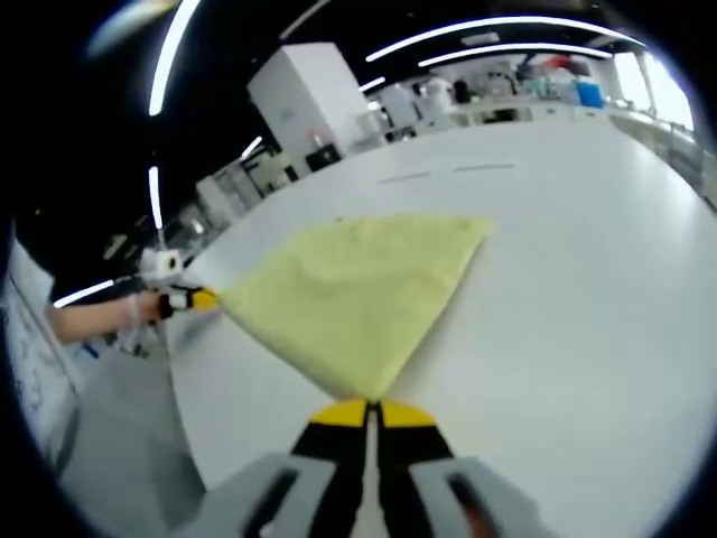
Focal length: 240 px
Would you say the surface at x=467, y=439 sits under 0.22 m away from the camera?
yes
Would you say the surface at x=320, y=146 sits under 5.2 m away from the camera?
yes
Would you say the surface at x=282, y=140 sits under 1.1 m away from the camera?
no
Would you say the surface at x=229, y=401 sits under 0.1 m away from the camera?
no
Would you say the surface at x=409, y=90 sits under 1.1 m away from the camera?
no
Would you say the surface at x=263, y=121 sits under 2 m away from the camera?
no
